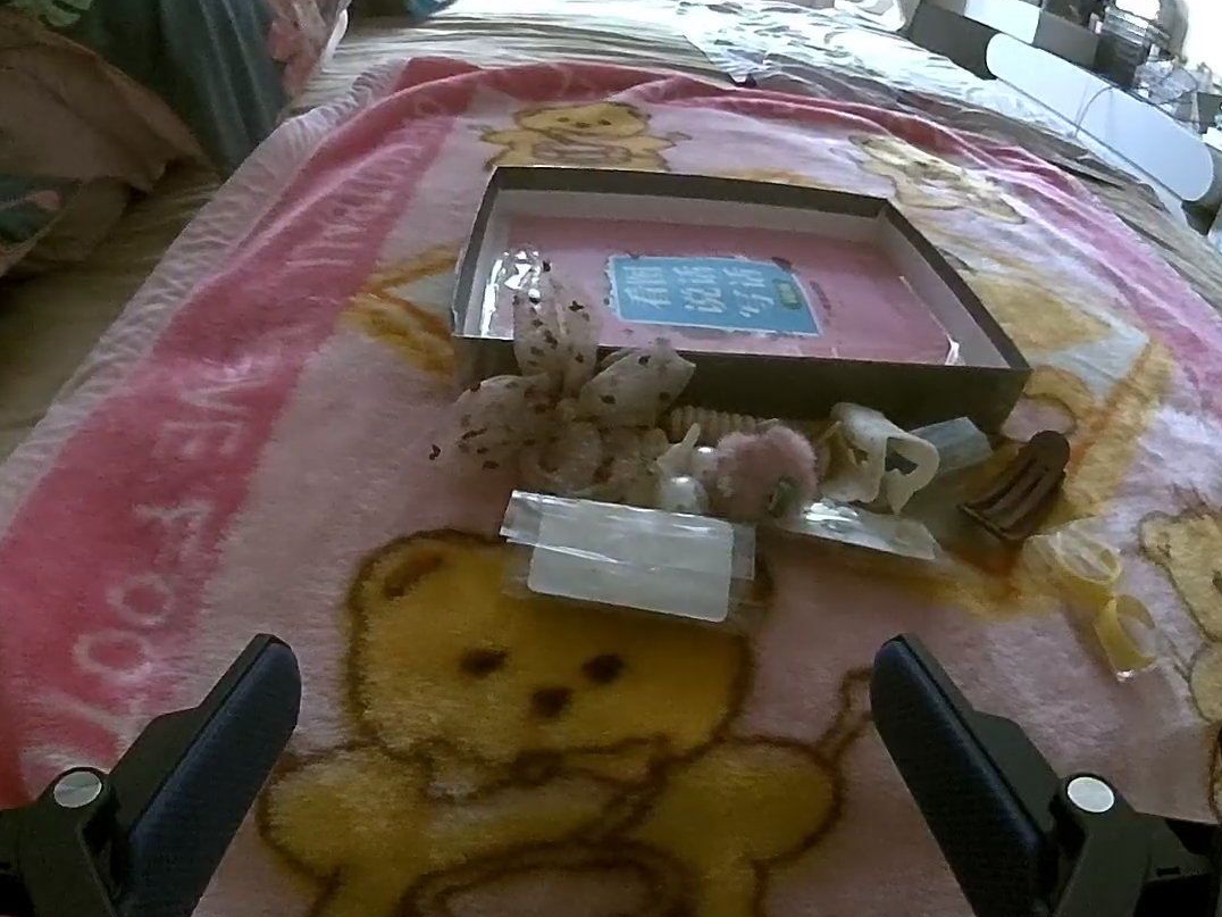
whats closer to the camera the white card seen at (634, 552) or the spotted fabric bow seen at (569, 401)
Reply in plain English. The white card.
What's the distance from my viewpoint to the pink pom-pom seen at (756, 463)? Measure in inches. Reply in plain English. I'd estimate 10.0 in.
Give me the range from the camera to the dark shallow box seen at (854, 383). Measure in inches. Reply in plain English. Around 12.5 in.
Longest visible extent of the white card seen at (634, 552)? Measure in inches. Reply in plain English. Best guess, 2.8 in.
